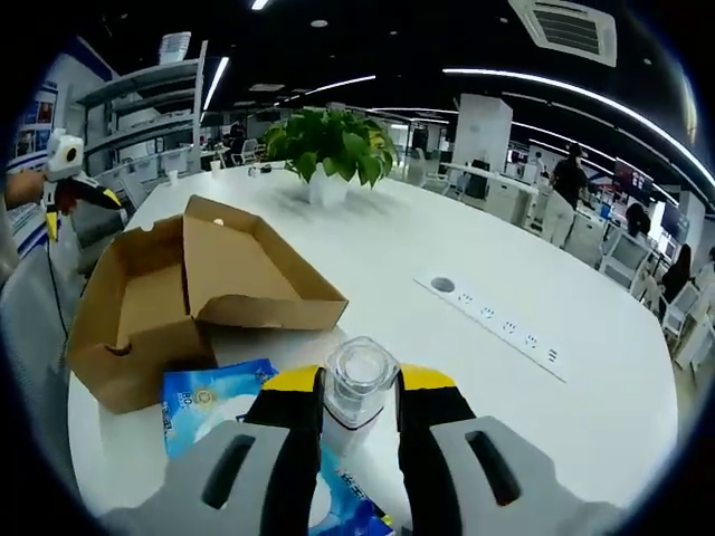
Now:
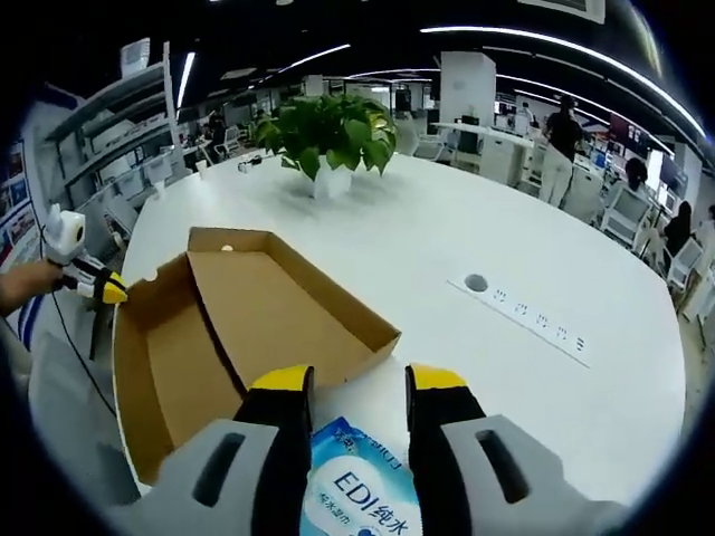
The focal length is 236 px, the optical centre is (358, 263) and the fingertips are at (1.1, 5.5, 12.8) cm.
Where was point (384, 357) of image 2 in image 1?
[329, 324]
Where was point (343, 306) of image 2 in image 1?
[307, 279]
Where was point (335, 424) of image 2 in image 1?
[257, 363]
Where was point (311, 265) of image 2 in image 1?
[287, 245]
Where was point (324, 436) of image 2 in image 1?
[241, 371]
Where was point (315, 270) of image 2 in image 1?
[290, 250]
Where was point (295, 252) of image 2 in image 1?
[276, 235]
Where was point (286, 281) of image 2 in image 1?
[264, 261]
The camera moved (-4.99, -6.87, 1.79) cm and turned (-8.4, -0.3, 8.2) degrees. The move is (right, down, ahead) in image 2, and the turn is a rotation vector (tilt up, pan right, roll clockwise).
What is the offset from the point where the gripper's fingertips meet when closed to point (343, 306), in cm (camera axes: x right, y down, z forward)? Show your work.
In image 1: (307, 279)
Lens distortion: small
Without the rotation = (307, 279) rotated by (8.4, 0.3, -8.2) degrees = (309, 251)
Shift in y = 251 - 306 = -55 px
Pixels from centre = 251 - 263 = -12 px
Depth = (focal length × move down - pixels from centre × move ahead) / shift = (236 × (-6.87) - (-12) × 1.79) / (-55) = (-1621.32 - (-21.48)) / (-55) = -1599.84 / (-55) = 29.1 cm
Right of the camera = (x - centre x) × depth / focal length = (343 - 358) × 29.1 / 236 = -1.8 cm
Down from the camera = (y - centre y) × depth / focal length = (306 - 263) × 29.1 / 236 = 5.3 cm
Offset = (right, down, depth) - fingertips = (-1.8, 5.3, 29.1) - (1.1, 5.5, 12.8) = (-2.9, -0.2, 16.3) cm
Between the fingers? no
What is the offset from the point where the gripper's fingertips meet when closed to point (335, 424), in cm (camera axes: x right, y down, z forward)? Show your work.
In image 1: (257, 363)
Lens distortion: too large to triangulate
Depth ≈ 16.6 cm
Right of the camera ≈ -2.0 cm
Down from the camera ≈ 13.7 cm
Offset = (right, down, depth) - fingertips = (-2.0, 13.7, 16.6) - (1.1, 5.5, 12.8) = (-3.1, 8.2, 3.8) cm
Between the fingers? no
